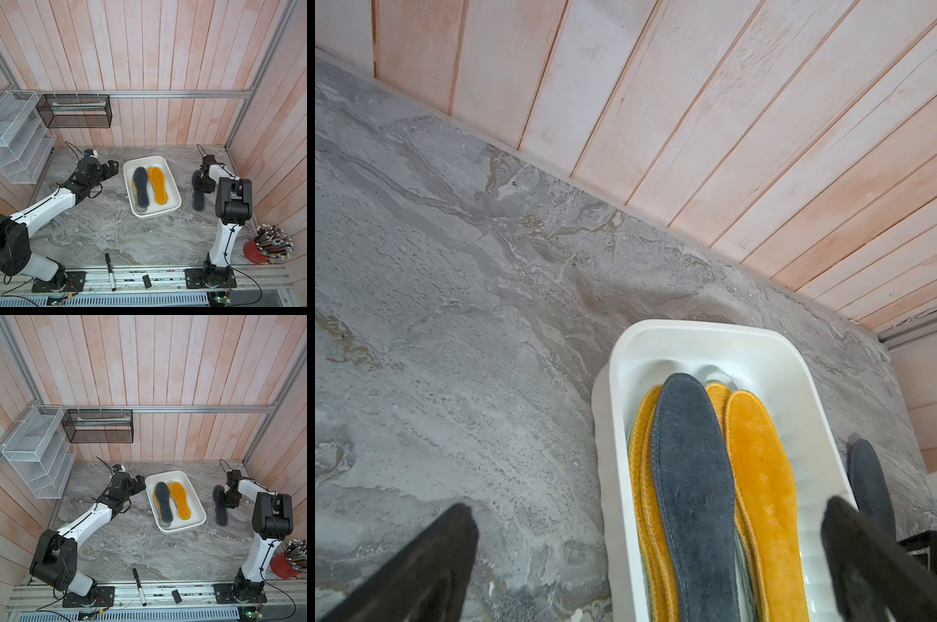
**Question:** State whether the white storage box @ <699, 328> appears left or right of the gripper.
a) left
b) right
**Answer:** b

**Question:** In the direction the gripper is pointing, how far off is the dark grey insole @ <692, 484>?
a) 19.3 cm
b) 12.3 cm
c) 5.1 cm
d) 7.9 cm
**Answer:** b

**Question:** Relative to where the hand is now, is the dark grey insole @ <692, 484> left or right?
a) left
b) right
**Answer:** b

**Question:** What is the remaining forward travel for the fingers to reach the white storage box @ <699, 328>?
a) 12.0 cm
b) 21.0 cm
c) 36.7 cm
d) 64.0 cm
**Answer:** b

